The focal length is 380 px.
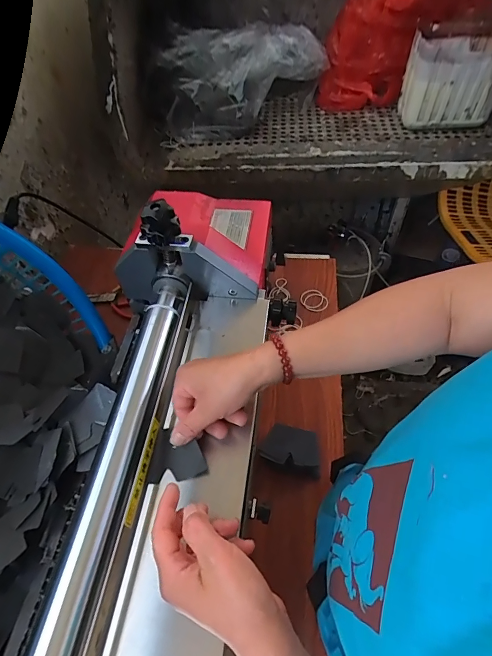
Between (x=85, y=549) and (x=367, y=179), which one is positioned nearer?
(x=85, y=549)

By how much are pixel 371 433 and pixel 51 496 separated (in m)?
1.139

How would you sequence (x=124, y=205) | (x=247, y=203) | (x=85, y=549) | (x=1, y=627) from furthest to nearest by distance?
(x=124, y=205)
(x=247, y=203)
(x=1, y=627)
(x=85, y=549)

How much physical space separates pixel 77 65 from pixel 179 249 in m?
0.764

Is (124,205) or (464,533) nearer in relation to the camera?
(464,533)

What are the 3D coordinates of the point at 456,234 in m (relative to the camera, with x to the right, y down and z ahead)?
(0.683, -0.304, 1.228)

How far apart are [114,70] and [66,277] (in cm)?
51.4

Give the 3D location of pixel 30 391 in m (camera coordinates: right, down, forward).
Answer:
(-0.300, 0.088, 0.526)

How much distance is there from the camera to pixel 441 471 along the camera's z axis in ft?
0.695

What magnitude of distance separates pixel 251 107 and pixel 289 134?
0.384 ft

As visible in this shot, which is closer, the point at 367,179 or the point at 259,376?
the point at 259,376

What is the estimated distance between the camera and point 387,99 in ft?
3.287

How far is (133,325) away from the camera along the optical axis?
56.9cm

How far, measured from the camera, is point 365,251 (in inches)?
50.66

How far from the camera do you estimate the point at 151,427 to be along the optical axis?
1.290ft

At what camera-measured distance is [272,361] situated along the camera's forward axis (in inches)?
14.21

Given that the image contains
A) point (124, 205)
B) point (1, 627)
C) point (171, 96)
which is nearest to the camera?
point (1, 627)

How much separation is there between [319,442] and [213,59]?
0.904 metres

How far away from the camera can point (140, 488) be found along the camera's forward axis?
36.2 cm

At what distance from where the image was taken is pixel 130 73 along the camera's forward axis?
911 millimetres

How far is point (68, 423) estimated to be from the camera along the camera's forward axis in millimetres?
440

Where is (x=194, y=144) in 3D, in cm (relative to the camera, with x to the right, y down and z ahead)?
(-13.3, -47.0, 96.9)

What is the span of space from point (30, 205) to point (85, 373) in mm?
444
